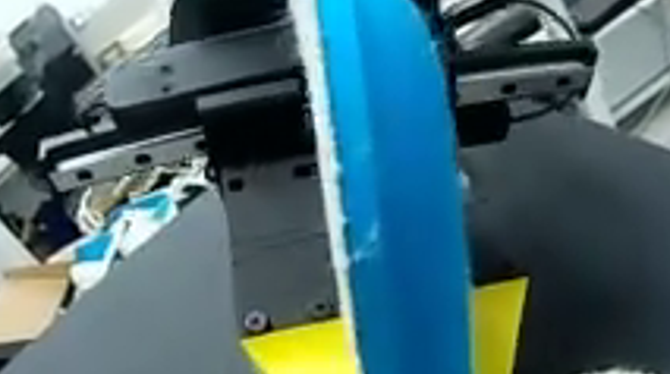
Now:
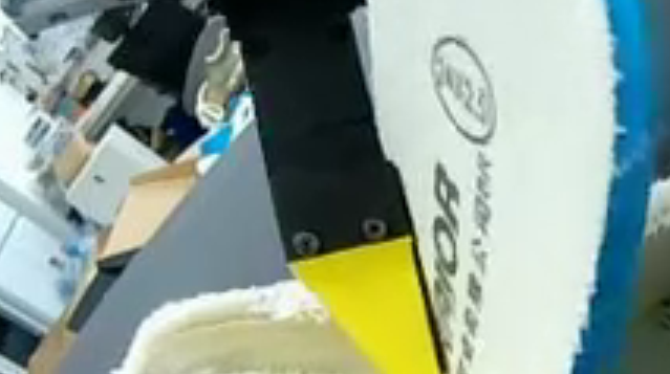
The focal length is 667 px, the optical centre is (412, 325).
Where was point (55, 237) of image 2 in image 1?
out of view
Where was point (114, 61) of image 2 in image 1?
[0, 144]
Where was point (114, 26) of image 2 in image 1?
[6, 109]
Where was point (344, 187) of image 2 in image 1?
moved
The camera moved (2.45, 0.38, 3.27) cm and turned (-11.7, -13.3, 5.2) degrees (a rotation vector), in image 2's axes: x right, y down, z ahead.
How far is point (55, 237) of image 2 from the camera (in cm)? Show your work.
In image 1: out of view, so can't triangulate
Estimated depth ≈ 413.1 cm
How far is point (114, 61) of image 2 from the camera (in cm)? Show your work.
In image 1: (0, 144)
Lens distortion: too large to triangulate
Estimated depth ≈ 297.9 cm
